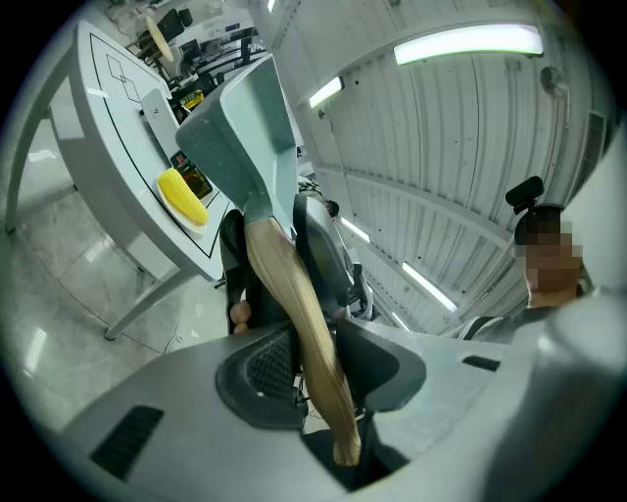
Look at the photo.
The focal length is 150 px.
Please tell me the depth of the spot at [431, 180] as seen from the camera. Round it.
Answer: about 1.5 meters
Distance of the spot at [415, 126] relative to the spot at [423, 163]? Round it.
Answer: about 0.5 meters
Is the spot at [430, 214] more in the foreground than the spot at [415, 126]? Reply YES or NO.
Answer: NO
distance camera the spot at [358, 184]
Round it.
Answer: about 3.1 meters
